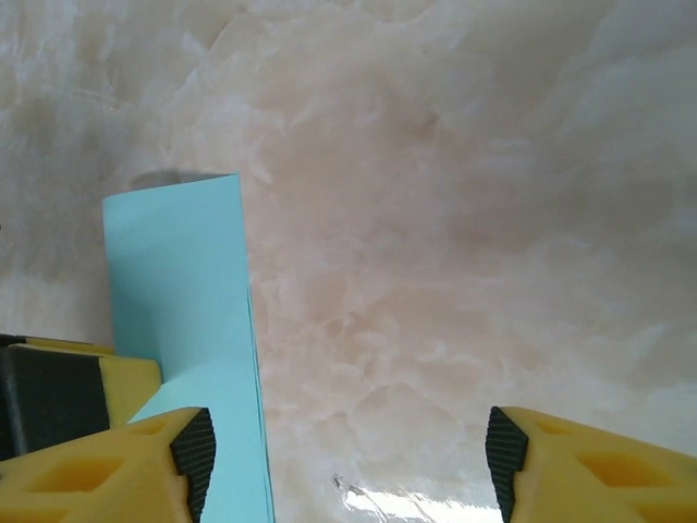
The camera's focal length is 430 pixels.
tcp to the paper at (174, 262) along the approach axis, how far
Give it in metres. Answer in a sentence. The along-axis distance from the fingertips to the paper at (174, 262) works out to 0.155 m.
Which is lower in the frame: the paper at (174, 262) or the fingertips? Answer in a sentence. The fingertips are lower in the frame.
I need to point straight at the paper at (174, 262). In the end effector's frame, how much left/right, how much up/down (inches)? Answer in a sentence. To line the gripper up with the paper at (174, 262) in its own frame, it should move 4.0 in left and 1.3 in down.
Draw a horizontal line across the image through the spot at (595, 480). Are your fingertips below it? No.
